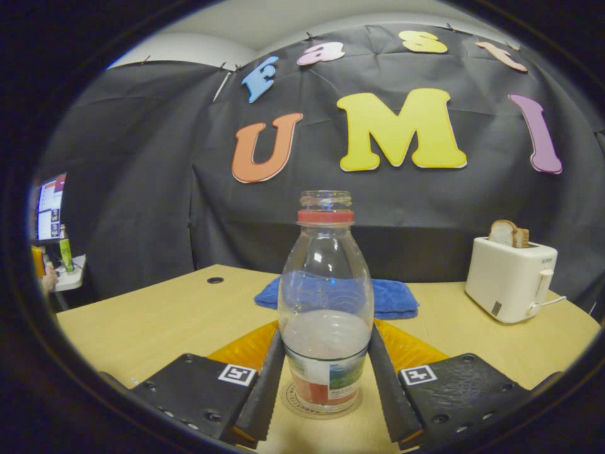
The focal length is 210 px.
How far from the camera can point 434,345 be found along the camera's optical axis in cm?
22.0

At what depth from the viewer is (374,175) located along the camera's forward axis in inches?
20.63

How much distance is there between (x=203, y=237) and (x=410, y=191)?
92.7 centimetres

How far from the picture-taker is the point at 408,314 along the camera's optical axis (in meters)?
0.322

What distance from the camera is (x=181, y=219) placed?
3.144 ft

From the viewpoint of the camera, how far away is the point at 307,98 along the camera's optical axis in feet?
2.147

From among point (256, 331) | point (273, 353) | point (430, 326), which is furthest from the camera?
point (430, 326)

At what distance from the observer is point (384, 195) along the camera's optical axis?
51.0 centimetres

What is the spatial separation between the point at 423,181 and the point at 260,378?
0.551m

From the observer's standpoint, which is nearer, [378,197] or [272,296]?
[272,296]

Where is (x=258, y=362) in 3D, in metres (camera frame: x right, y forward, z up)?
(-0.025, 0.080, -0.076)

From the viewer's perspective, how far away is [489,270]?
0.273 meters

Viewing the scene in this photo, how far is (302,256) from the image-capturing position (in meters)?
0.108

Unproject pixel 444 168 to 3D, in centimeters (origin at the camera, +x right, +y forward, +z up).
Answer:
(36.1, 41.4, 17.8)

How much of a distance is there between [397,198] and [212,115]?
1237 millimetres

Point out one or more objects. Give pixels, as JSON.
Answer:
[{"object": "coaster", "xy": [293, 403]}]

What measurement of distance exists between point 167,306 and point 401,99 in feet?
3.030

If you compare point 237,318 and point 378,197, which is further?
point 378,197
